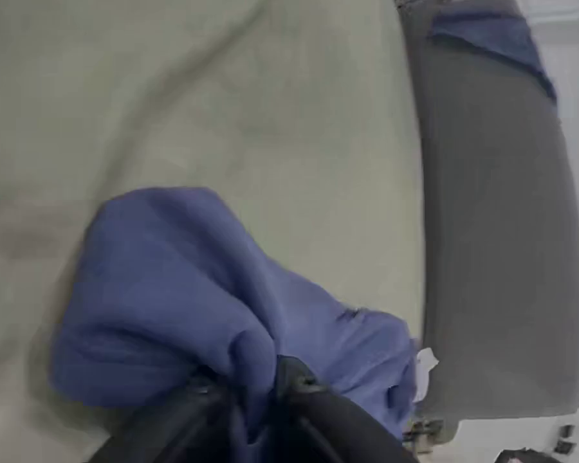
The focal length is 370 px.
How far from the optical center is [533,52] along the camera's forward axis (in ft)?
3.26

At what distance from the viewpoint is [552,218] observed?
88.2 cm

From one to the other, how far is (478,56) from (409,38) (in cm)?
28.6

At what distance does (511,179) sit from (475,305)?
1.254ft

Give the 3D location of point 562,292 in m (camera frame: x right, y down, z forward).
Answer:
(0.745, 0.179, 0.822)

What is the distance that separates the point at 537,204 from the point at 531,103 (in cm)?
34.3

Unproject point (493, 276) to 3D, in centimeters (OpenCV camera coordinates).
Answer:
(56.7, 13.3, 92.3)

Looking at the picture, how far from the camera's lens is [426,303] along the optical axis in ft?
3.25

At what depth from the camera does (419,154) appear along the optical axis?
3.506 feet

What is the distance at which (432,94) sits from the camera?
1.14 metres

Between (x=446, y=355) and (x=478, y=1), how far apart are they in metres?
1.27

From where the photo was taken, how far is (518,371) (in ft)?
2.70

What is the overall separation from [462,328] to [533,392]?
27.6 centimetres

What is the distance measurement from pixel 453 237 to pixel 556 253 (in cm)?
31.2

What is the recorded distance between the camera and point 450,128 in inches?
42.70

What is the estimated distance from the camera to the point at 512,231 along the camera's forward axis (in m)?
0.93

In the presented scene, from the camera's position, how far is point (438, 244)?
3.342 feet

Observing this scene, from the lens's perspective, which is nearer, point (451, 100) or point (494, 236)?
point (494, 236)

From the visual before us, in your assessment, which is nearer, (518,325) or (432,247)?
(518,325)

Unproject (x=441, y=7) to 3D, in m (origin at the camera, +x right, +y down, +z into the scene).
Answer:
(0.613, -0.842, 1.168)
